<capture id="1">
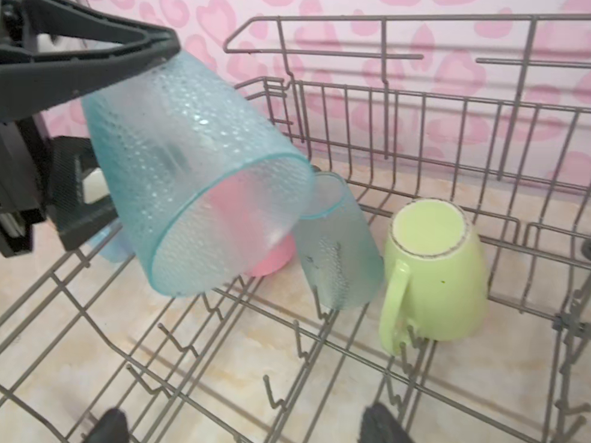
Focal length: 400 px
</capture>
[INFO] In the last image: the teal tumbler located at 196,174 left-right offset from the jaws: left 1.3 centimeters
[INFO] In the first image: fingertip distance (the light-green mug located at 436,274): 26.1 centimeters
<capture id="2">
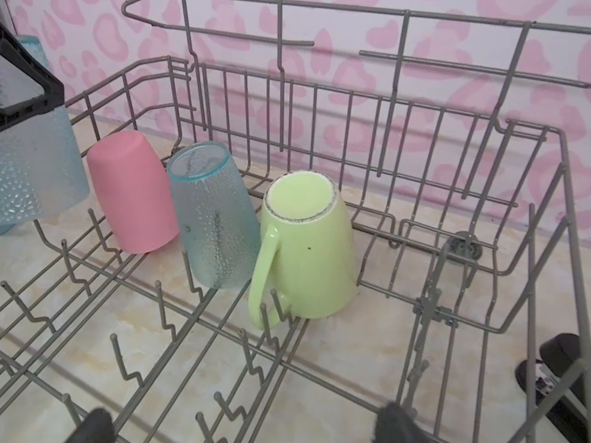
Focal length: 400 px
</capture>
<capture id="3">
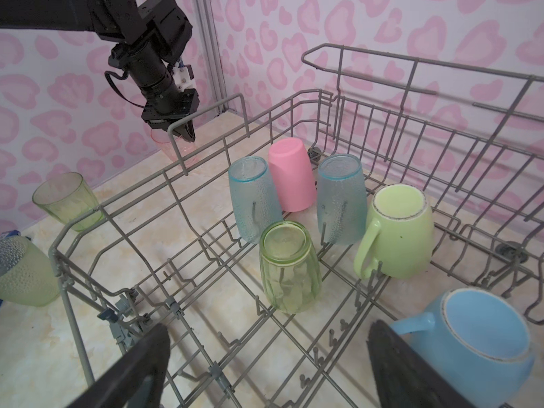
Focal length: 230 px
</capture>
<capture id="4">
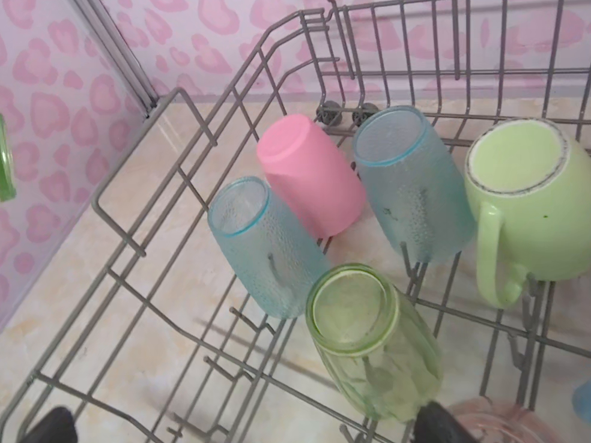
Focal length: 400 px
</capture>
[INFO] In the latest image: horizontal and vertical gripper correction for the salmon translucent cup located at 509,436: right 12.6 centimeters, down 8.7 centimeters
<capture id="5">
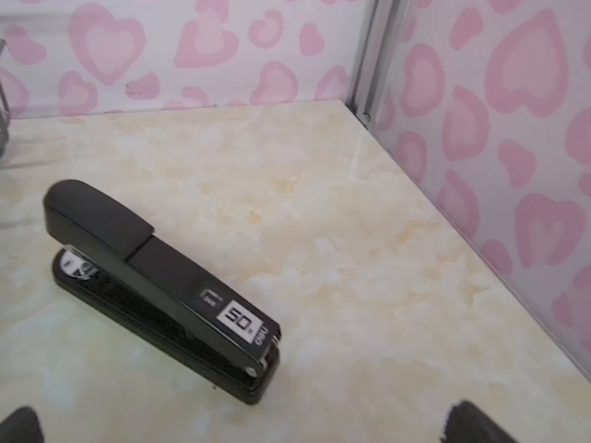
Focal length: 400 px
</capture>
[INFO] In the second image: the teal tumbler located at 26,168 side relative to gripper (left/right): left
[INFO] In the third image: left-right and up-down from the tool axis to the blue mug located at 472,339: right 16.3 centimeters, down 8.1 centimeters
